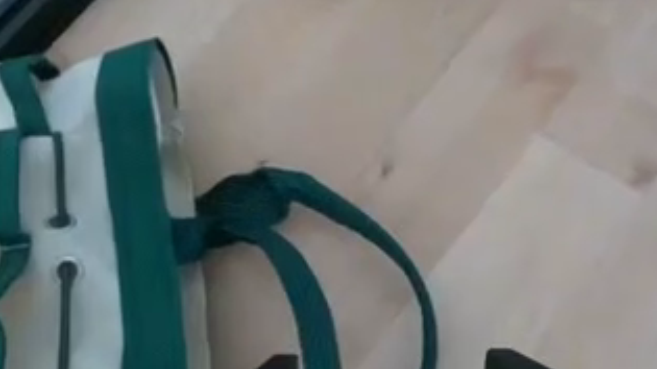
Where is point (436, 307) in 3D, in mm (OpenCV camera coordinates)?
(40, 46, 249)

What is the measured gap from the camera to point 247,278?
0.863 feet

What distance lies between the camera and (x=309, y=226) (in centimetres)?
26.9

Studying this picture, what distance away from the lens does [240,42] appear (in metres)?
0.31

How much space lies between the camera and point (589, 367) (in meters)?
0.23

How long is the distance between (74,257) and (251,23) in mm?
146

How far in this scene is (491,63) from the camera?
11.35 inches

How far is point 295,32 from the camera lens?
0.31 m

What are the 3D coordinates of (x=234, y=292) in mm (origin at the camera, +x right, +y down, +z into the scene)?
(-37, 43, 261)

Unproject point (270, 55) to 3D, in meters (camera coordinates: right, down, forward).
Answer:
(-0.026, -0.056, 0.304)

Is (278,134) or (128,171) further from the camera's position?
(278,134)

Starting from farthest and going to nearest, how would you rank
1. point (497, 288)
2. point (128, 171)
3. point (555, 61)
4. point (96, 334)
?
point (555, 61) → point (497, 288) → point (128, 171) → point (96, 334)

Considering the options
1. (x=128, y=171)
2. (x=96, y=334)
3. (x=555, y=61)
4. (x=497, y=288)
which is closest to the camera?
(x=96, y=334)

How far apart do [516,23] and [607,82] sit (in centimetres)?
4.6

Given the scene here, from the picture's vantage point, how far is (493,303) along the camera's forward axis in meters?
0.25

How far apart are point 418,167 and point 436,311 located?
0.06m

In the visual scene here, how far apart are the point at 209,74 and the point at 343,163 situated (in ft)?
0.25

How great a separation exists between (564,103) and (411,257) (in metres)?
0.09

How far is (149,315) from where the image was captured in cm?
20.5

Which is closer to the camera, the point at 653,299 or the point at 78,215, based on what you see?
the point at 78,215

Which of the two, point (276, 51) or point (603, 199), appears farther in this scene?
point (276, 51)

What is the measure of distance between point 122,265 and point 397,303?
101 mm

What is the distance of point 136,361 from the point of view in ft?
0.64
